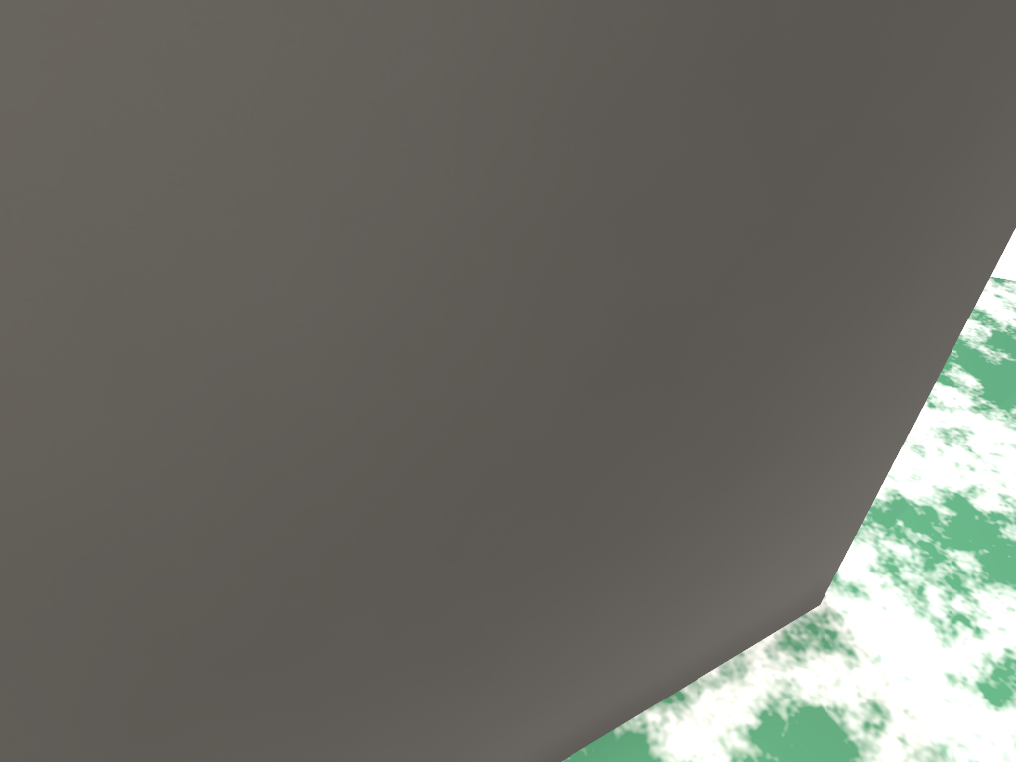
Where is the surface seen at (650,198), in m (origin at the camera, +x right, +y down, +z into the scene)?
(0.033, -0.042, 0.167)

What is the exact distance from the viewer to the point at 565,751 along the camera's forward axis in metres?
0.349

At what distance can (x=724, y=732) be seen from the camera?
1.206 ft

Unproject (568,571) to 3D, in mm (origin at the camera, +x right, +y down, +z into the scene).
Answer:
(21, 65, 248)

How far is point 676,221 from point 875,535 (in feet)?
1.247

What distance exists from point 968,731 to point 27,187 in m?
0.456

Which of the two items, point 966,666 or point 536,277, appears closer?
point 536,277

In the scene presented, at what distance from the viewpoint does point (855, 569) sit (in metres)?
0.448

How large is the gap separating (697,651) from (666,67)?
30.0cm

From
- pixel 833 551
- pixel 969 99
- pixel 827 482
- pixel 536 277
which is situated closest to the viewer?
pixel 536 277

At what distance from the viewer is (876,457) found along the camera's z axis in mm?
336

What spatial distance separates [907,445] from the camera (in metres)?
0.535

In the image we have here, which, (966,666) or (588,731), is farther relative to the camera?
(966,666)

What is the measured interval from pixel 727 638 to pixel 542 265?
288 mm

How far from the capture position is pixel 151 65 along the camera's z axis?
0.102 m

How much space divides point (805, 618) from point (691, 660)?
96mm

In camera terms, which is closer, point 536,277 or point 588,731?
point 536,277

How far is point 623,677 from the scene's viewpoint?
33.2 cm

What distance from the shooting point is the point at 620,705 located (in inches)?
13.86

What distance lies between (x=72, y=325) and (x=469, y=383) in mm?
82

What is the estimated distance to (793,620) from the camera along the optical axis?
418 mm

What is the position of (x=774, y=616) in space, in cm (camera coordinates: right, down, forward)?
(14.5, 12.9, 39.5)

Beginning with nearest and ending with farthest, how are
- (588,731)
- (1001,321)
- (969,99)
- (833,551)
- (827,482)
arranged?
(969,99) < (827,482) < (588,731) < (833,551) < (1001,321)
